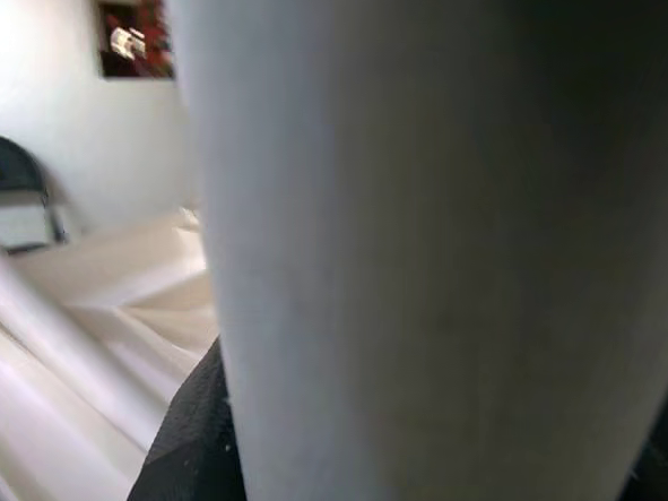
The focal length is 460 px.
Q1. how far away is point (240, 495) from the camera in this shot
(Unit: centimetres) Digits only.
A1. 6.4

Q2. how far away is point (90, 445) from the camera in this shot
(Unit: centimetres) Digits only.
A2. 22.4

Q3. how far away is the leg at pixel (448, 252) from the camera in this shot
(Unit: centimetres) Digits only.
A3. 4.6

